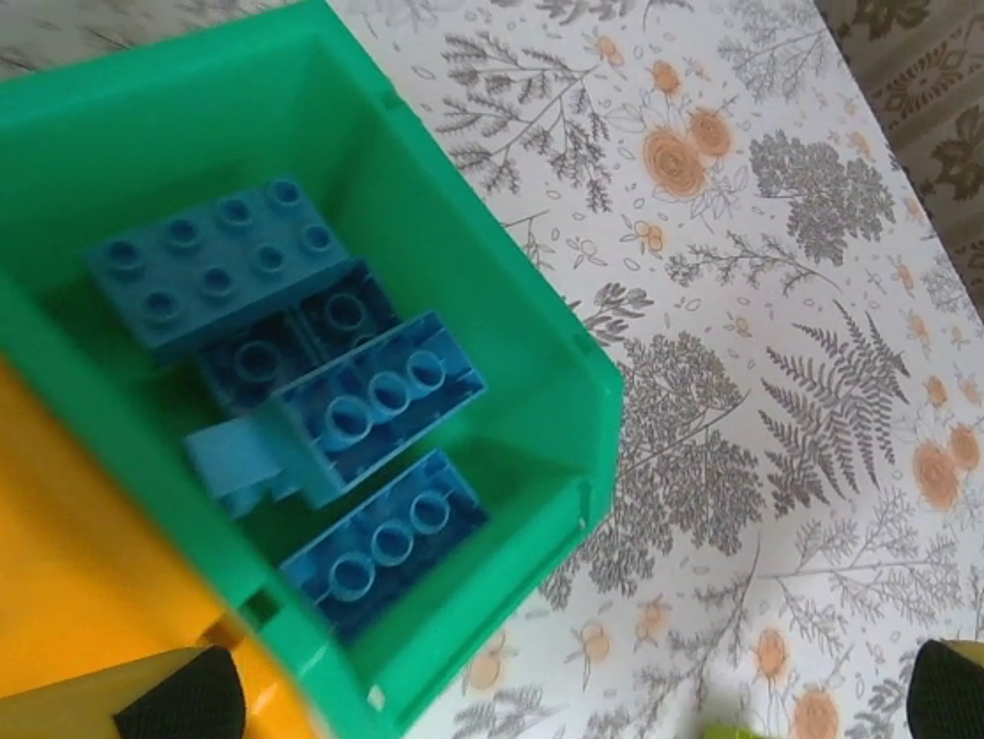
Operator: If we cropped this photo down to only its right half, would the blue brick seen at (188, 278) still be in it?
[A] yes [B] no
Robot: B
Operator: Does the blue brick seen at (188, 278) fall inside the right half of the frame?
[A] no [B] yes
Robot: A
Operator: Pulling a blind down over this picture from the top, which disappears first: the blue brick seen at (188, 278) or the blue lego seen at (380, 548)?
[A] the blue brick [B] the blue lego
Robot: A
